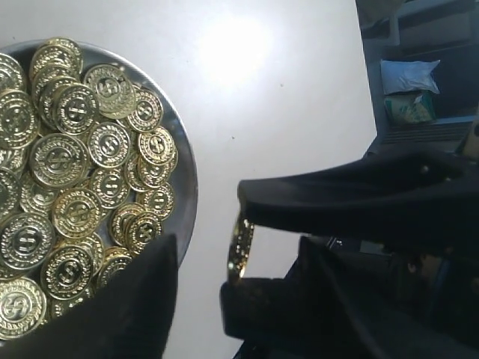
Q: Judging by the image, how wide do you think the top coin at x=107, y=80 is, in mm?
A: 27
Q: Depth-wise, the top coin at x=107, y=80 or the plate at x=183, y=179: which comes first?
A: top coin
